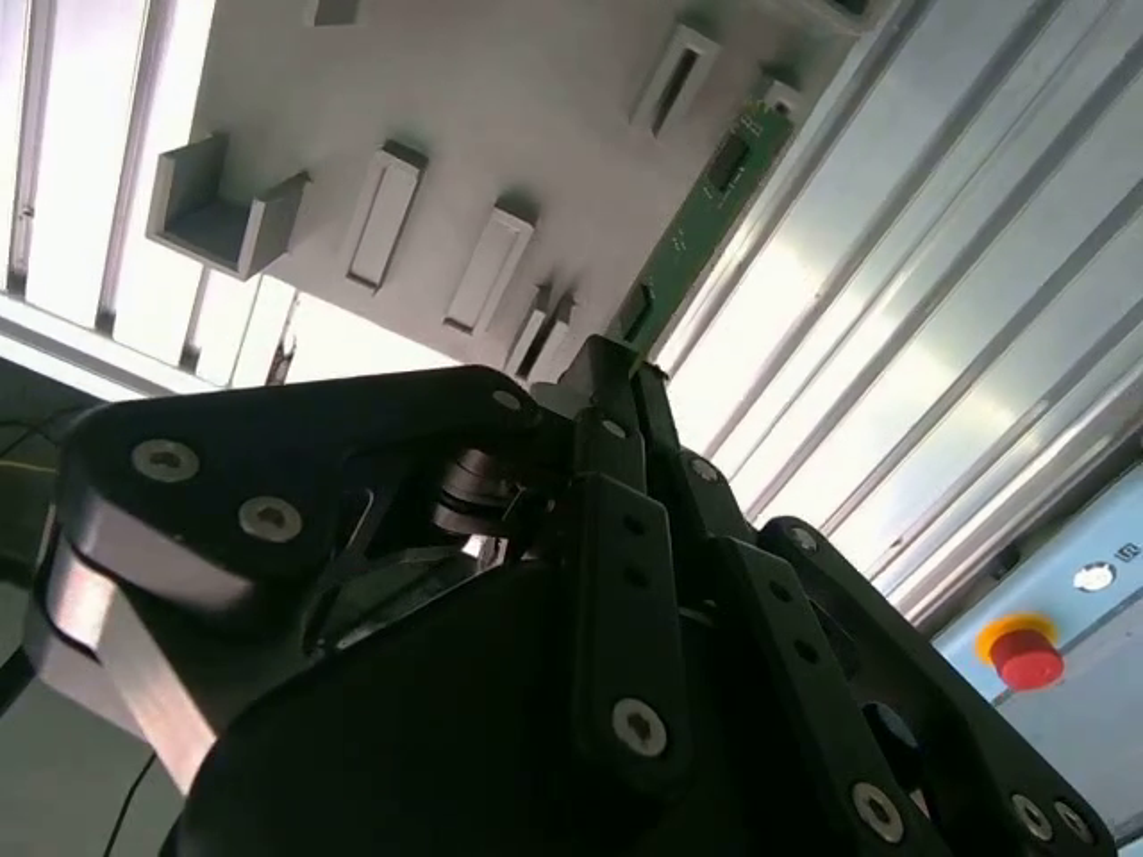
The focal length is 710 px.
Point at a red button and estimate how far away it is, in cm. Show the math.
Position in the image: (1026, 659)
Opposite edges: (1003, 677), (1048, 643)
Apparent span = √((1048 - 1003)² + (677 - 643)²) = 56 px
Real span ≈ 2.6 cm
Depth = focal length × real span / apparent span = 710 × 2.6 / 56 = 33.0 cm
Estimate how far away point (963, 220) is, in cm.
27.8
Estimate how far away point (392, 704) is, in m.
0.07
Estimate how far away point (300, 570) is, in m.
0.07
